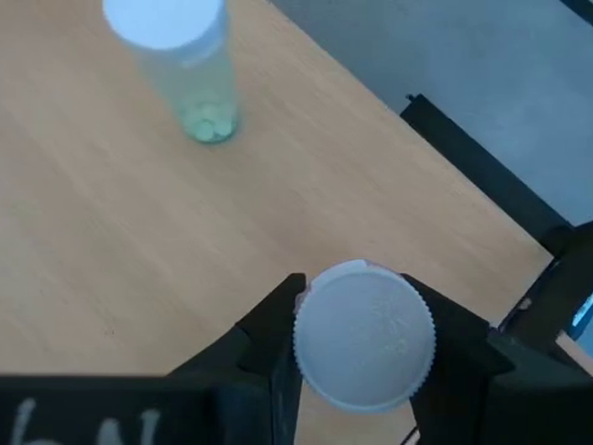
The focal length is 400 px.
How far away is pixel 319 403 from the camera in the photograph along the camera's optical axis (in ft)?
0.440

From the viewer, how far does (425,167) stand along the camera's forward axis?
0.484 feet

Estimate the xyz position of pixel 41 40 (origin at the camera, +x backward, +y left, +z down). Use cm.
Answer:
(-15.2, 9.7, -6.9)

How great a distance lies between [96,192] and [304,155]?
76mm

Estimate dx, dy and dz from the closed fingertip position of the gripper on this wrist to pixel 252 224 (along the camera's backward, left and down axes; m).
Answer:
(-0.035, 0.030, -0.017)

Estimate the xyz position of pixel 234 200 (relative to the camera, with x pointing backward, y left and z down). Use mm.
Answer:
(-145, 22, -8)

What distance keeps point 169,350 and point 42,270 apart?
0.052 meters

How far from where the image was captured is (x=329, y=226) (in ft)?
0.473

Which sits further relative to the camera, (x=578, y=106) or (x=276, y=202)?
(x=578, y=106)

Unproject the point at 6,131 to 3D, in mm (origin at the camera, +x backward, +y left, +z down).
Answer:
(-146, 105, -33)

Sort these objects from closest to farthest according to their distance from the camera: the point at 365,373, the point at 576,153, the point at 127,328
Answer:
the point at 365,373 → the point at 127,328 → the point at 576,153

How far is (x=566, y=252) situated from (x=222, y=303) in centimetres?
11.9

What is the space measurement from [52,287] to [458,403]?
13.2 centimetres

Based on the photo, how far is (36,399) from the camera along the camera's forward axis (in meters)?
0.035

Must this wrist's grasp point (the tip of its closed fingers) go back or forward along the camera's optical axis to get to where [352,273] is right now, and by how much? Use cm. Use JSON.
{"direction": "back", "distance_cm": 3.5}

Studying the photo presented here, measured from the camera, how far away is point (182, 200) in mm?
144

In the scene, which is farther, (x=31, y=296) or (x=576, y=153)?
(x=576, y=153)

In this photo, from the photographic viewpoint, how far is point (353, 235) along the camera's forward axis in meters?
0.144

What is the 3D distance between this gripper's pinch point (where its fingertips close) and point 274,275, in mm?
39

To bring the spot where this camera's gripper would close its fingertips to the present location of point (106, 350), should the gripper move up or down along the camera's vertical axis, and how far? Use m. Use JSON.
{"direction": "down", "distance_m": 0.025}

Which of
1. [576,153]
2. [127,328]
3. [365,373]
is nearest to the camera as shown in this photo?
[365,373]

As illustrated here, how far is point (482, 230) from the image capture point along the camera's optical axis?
144 mm

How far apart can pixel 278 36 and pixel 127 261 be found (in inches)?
4.00

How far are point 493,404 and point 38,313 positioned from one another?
140mm

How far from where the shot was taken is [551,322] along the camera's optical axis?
0.121 m

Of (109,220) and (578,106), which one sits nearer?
(109,220)

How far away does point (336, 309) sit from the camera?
7.3 cm
